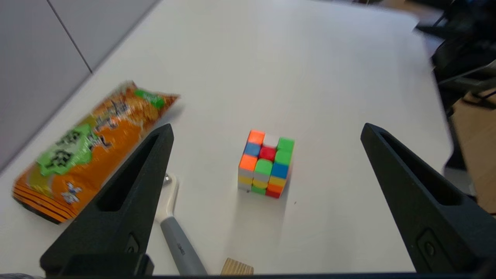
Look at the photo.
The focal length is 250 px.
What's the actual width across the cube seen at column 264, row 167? ~56 mm.
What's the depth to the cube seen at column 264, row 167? ~281 mm.
